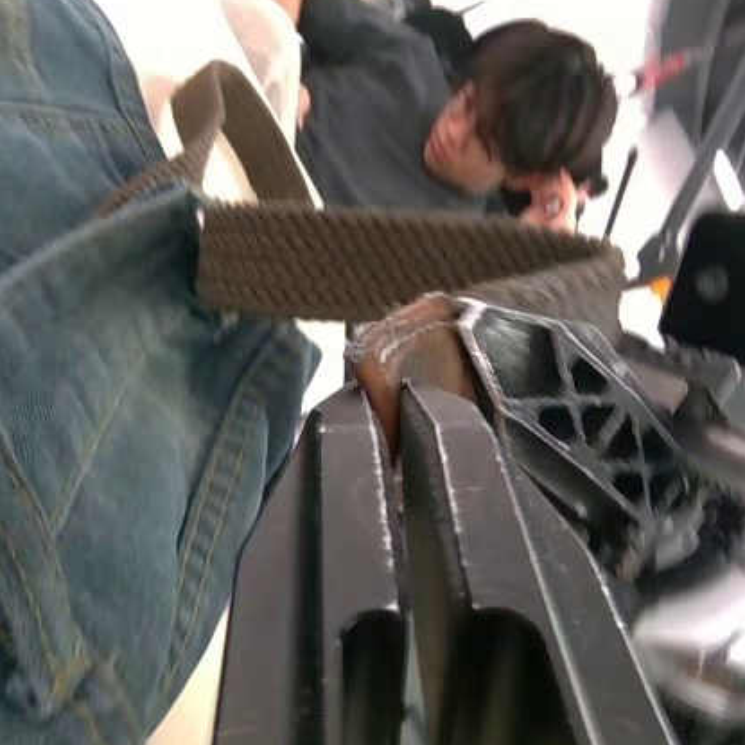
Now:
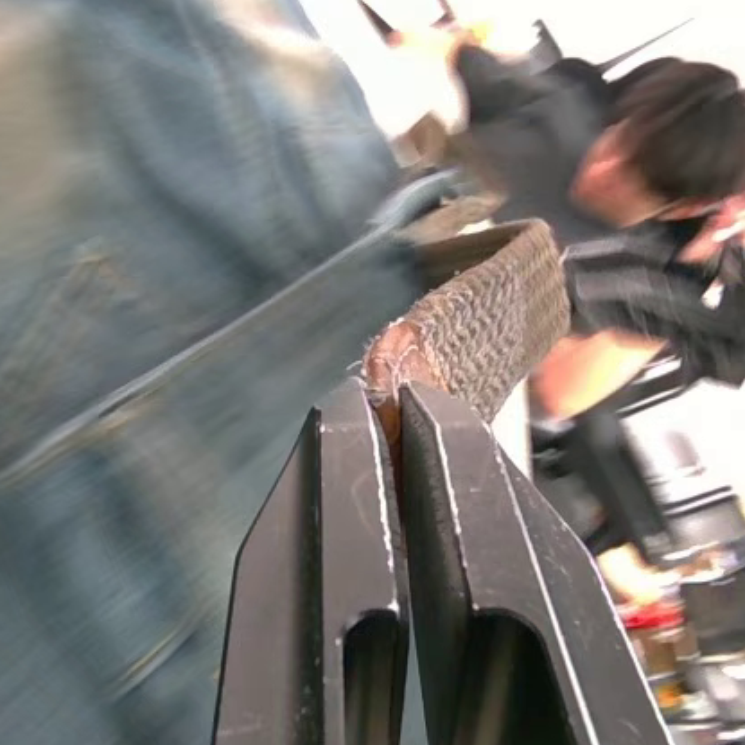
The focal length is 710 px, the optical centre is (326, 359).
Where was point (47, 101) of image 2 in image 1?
out of view
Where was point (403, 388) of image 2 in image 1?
on the gripper
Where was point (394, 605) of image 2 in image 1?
on the gripper
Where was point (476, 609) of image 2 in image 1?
on the gripper
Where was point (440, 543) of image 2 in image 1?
on the gripper
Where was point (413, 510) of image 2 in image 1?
on the gripper
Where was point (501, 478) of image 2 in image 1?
on the gripper
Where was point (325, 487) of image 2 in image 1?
on the gripper
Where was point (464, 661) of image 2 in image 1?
on the gripper
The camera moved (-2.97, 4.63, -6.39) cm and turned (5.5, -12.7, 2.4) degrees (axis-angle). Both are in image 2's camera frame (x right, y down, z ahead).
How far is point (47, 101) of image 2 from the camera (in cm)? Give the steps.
Same point in image 1: out of view, so can't triangulate
Depth ≈ 17.0 cm
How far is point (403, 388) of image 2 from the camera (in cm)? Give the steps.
Same point in image 1: it moves with the camera, so can't triangulate
Depth ≈ 9.6 cm
